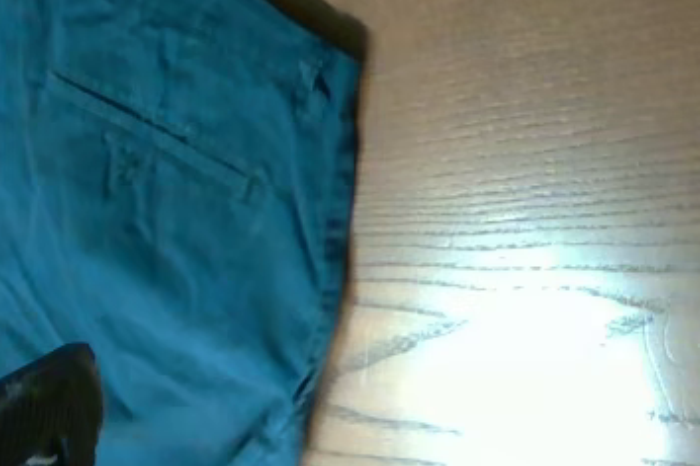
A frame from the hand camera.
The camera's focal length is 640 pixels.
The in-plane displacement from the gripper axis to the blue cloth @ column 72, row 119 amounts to 0.198 m to the left and 0.061 m down.
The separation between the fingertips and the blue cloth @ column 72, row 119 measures 0.341 m.
